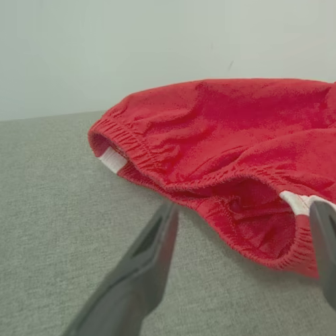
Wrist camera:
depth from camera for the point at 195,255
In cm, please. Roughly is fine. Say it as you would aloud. twenty centimetres
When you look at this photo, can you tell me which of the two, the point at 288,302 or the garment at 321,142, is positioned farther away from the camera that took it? the garment at 321,142
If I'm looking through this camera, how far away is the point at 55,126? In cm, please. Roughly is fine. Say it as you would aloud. thirty-seven centimetres
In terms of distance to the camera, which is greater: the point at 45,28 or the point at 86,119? the point at 45,28
